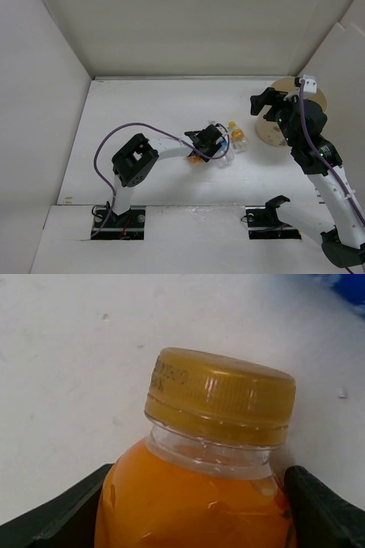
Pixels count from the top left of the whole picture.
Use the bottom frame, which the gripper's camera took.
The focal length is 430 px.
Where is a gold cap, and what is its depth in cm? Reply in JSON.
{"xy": [219, 393], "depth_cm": 10.6}
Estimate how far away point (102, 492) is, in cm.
11.7
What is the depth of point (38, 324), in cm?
14.9
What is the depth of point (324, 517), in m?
0.10
